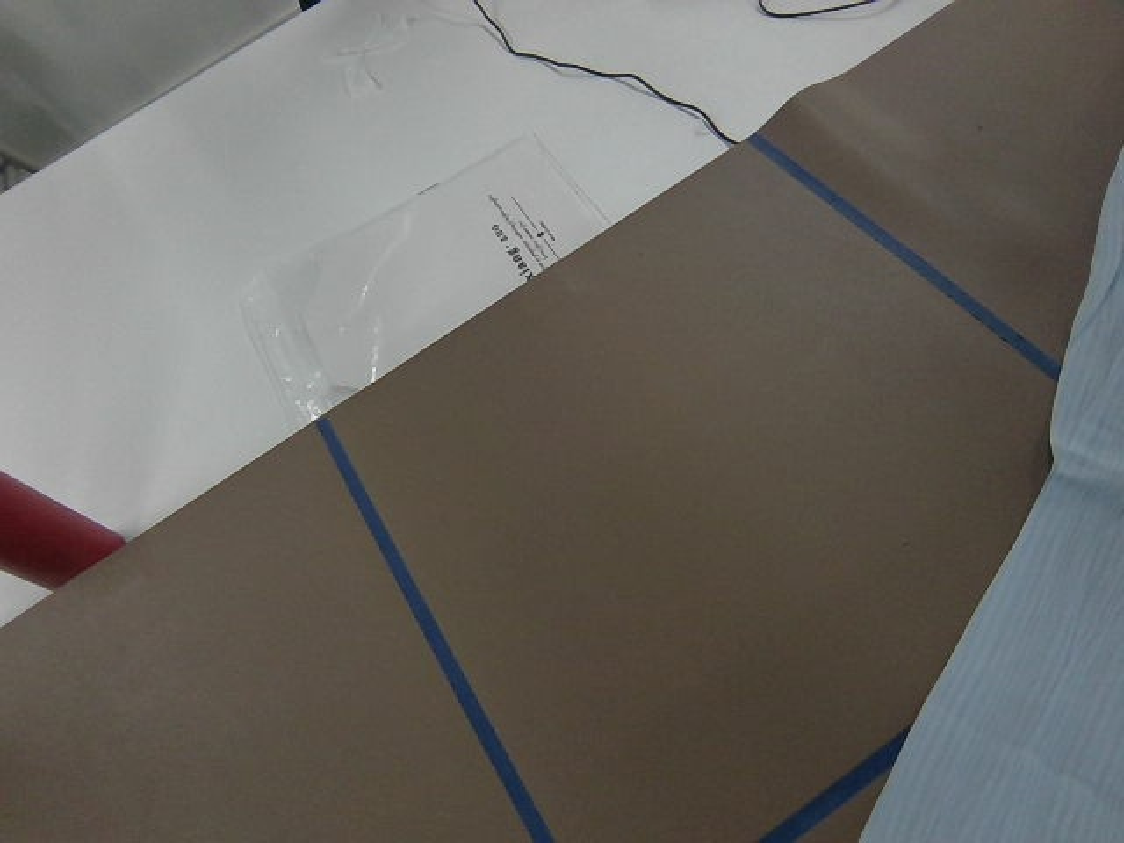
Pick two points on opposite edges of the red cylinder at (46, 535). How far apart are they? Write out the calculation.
Physical size ≈ 6.2 cm
Endpoints: (24, 578), (63, 506)
Size in the image = √((63 − 24)² + (578 − 506)²) = 82 px
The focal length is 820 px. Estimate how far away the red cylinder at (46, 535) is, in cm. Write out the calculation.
Distance from the camera = focal length × physical size / size in the image = 820 × 6.2 / 82 = 62.0 cm
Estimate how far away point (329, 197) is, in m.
0.877
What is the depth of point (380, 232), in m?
0.833
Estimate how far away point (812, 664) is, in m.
0.451
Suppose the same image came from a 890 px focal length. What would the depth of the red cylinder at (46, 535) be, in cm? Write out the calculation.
Distance from the camera = focal length × physical size / size in the image = 890 × 6.2 / 82 = 67.3 cm
